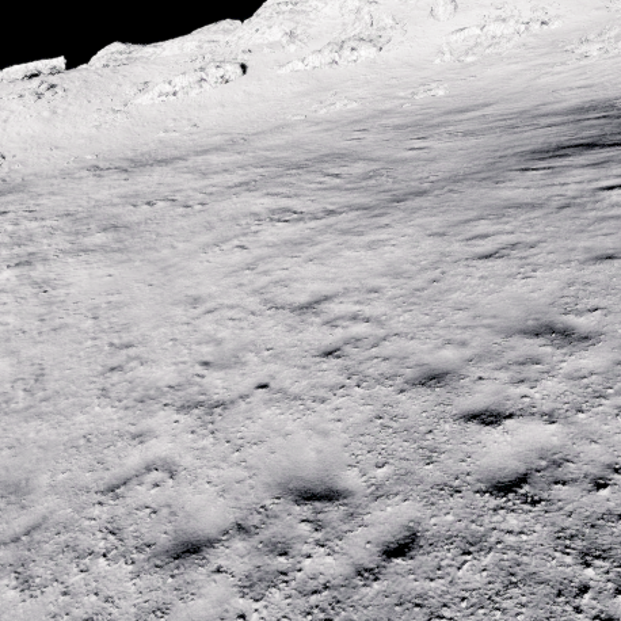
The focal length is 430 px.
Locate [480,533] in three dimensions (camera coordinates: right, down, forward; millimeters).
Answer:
(1714, 2226, 4428)

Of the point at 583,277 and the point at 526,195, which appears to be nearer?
the point at 583,277

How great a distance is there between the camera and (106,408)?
30.9 feet

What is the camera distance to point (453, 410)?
19.6ft

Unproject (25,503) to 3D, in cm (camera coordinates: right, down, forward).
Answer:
(-487, 328, 778)

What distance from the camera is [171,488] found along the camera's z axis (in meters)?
6.76

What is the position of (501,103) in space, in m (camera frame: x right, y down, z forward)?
(13.21, -14.34, 28.87)

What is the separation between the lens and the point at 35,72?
53.0 m

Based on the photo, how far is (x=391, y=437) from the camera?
597 centimetres

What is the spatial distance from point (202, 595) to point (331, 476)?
6.34 feet

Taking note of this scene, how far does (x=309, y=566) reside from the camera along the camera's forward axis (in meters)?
4.86

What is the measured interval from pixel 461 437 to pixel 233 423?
149 inches

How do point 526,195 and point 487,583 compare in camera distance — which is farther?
point 526,195

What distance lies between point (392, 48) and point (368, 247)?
143 feet

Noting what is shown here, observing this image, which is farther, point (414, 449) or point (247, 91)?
point (247, 91)

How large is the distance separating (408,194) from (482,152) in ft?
17.7

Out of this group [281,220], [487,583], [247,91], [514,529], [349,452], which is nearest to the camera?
[487,583]

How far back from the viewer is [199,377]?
918cm

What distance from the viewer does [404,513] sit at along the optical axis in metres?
4.94

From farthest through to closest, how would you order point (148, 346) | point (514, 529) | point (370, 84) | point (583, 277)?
point (370, 84) → point (148, 346) → point (583, 277) → point (514, 529)

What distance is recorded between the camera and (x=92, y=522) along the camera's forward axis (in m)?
6.78

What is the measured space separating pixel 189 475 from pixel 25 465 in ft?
13.3

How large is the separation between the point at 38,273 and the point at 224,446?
15.4 meters
